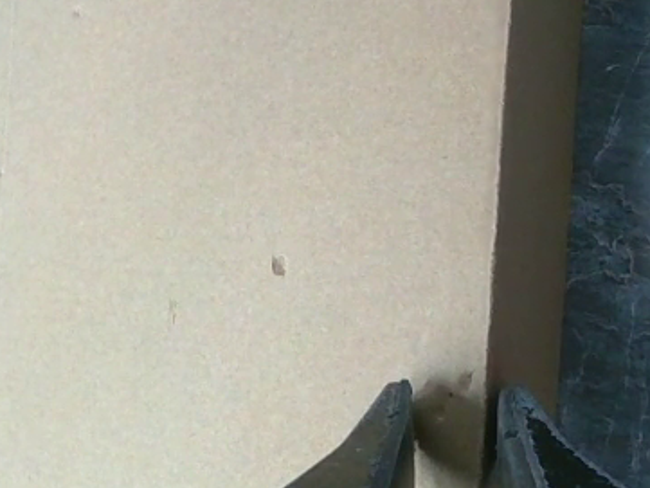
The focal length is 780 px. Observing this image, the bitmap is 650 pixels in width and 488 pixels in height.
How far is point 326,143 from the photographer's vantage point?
0.553 feet

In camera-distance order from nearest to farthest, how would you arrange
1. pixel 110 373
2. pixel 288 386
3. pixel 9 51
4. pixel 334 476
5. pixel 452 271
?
pixel 334 476 < pixel 452 271 < pixel 288 386 < pixel 110 373 < pixel 9 51

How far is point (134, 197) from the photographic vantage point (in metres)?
0.205

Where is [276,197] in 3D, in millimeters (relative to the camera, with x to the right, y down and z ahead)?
(-10, -10, 175)

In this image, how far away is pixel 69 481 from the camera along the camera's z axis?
0.207 meters

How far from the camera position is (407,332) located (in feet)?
0.493

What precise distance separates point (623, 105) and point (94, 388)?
0.149 m

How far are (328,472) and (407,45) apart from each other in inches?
3.67

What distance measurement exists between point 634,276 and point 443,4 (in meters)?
0.076

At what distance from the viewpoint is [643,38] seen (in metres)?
0.182

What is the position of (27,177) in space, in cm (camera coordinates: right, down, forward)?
(-8.0, -1.8, 23.5)

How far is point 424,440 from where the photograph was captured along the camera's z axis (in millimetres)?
145

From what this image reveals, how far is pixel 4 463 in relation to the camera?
0.226 m

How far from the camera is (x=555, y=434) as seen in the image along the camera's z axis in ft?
0.351

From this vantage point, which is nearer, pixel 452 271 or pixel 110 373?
pixel 452 271

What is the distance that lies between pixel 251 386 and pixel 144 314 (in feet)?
0.127

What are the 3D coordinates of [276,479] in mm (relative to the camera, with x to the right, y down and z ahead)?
(-10, 50, 165)

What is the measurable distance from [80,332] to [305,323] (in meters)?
0.074

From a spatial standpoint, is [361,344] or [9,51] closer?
[361,344]

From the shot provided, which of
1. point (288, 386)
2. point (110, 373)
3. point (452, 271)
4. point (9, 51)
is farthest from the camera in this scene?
point (9, 51)

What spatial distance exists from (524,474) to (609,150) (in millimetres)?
115

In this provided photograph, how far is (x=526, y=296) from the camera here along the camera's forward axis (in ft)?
0.524

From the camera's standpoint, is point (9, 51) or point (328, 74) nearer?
point (328, 74)
